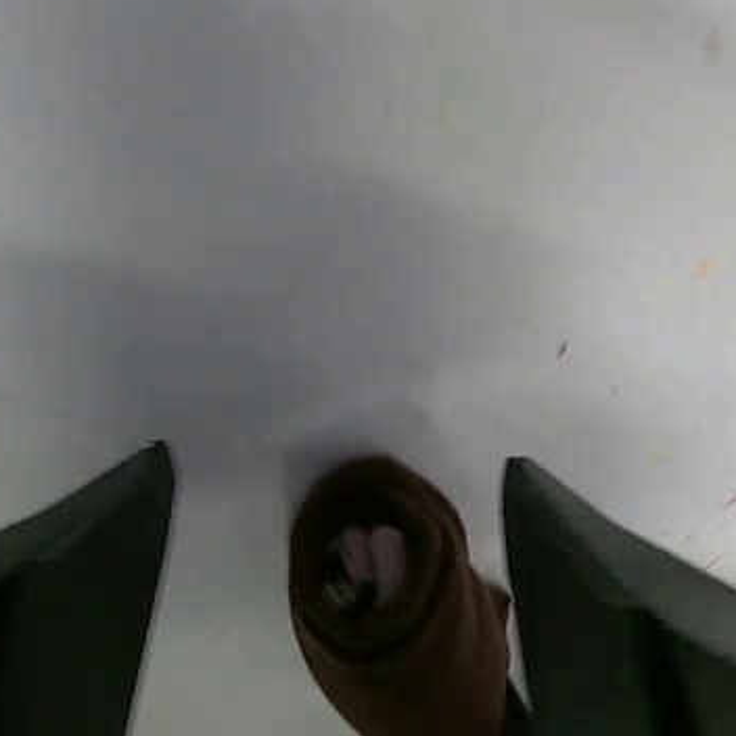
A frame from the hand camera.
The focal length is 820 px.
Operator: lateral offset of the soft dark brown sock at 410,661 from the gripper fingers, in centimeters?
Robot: right by 1.5
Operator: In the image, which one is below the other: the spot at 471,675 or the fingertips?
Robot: the spot at 471,675
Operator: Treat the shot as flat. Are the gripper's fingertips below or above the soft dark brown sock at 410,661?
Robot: above
